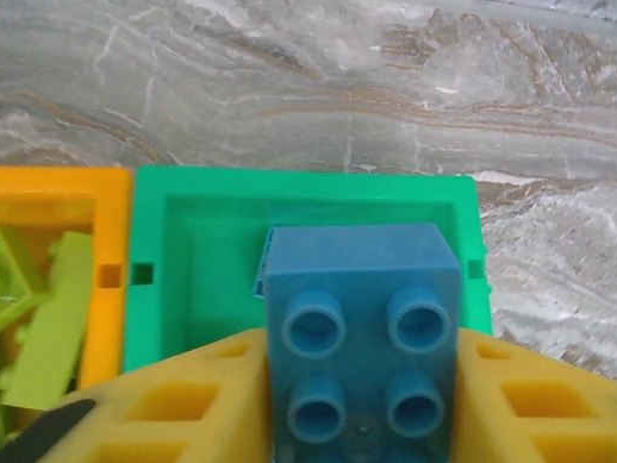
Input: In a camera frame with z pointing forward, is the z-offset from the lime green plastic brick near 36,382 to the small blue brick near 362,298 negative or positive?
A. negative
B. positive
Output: A
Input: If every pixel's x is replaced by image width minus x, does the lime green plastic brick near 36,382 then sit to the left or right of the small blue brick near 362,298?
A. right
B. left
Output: A
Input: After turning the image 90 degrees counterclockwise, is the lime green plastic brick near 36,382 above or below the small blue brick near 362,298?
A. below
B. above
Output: A
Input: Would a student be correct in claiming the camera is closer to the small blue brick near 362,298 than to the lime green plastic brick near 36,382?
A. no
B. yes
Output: B
